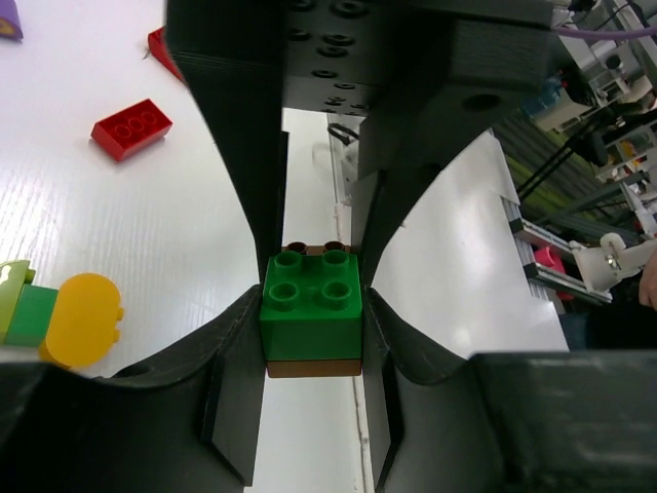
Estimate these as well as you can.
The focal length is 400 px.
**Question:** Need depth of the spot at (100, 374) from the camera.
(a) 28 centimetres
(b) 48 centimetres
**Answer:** a

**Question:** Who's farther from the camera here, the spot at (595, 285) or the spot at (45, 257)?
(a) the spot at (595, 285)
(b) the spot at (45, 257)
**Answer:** a

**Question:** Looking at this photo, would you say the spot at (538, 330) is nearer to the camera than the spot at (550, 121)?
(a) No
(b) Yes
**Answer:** b

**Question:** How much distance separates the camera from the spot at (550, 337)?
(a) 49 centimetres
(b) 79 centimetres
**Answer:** b

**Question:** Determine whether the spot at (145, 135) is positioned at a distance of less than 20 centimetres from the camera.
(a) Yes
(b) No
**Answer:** b

